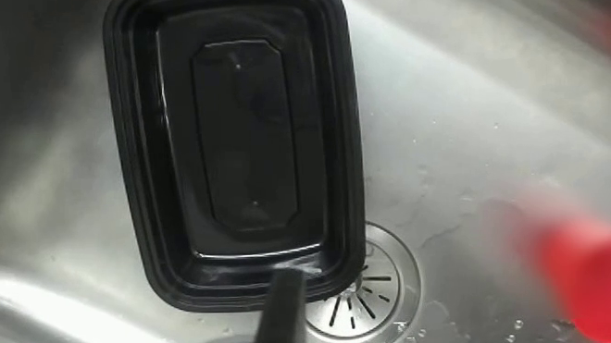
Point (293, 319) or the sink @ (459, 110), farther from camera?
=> The sink @ (459, 110) is the more distant one.
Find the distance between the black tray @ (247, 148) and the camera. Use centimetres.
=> It's roughly 48.9 cm from the lens.
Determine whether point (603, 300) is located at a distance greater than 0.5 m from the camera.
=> no
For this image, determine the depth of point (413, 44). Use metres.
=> Maybe 0.473 m.
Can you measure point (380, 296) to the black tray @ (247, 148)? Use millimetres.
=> Roughly 154 mm.
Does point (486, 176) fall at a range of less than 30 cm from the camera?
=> no
